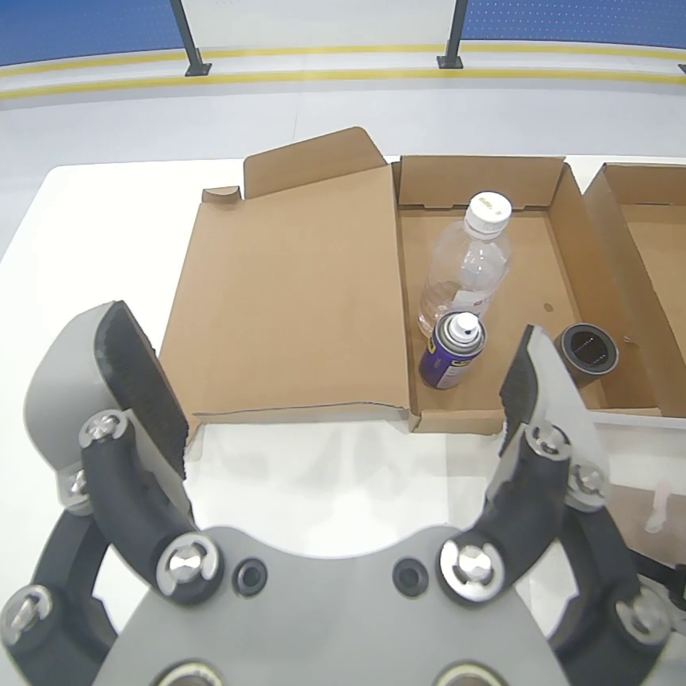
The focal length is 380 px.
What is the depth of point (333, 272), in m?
0.42
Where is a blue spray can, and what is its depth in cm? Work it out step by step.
Location: (453, 347)
Endpoints: (429, 339), (472, 361)
Size in pixels = sqrt((472 - 429)^2 + (361 - 339)^2) = 48 px
Physical size: about 3.9 cm
Depth = focal length * physical size / size in pixels = 380 * 3.9 / 48 = 30.9 cm
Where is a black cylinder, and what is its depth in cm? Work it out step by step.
Location: (588, 347)
Endpoints: (575, 323), (601, 376)
Size in pixels = sqrt((601 - 575)^2 + (376 - 323)^2) = 59 px
Physical size: about 5.1 cm
Depth = focal length * physical size / size in pixels = 380 * 5.1 / 59 = 32.8 cm
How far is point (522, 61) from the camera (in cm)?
212.9
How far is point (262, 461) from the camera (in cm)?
37.1
